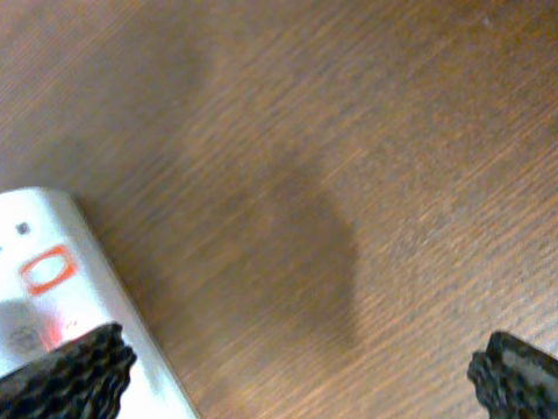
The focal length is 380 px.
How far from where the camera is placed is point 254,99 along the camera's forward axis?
186mm

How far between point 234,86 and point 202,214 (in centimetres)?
6.5

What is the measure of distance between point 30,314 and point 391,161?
160 mm

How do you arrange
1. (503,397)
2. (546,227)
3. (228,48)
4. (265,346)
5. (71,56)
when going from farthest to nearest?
(71,56), (228,48), (265,346), (546,227), (503,397)

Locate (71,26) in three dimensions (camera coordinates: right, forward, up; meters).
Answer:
(-0.120, 0.226, 0.106)

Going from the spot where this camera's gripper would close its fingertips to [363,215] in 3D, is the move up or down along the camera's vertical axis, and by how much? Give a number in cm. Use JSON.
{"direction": "up", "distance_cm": 3.2}

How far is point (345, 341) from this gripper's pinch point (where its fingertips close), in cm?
7.2

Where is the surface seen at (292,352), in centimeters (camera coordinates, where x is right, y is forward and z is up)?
(0.6, 16.6, -6.3)

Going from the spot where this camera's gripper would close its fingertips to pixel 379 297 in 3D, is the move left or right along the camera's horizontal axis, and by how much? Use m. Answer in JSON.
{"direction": "right", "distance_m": 0.036}

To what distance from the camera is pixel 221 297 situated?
178 mm

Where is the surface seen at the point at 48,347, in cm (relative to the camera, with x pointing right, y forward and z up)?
(-8.9, 15.2, -5.4)

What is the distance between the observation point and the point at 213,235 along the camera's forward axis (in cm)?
18.3

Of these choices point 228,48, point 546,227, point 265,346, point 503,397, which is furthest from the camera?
point 228,48

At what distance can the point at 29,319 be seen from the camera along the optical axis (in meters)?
0.153

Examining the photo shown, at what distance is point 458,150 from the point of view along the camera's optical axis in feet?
0.508

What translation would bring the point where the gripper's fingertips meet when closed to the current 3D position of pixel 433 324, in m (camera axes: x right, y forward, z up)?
(0.056, 0.056, -0.012)

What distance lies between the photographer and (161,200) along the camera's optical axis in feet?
0.636

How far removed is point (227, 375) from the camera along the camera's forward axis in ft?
0.568

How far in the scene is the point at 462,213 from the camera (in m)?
0.152

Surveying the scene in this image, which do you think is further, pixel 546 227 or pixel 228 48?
pixel 228 48

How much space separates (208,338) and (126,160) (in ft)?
0.330

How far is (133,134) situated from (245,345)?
122 mm

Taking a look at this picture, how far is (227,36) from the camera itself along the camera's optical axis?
7.66 inches

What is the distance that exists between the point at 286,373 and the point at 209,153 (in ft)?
0.357

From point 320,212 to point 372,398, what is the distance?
81mm

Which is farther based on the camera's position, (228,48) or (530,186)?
(228,48)

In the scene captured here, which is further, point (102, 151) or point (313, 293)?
point (102, 151)
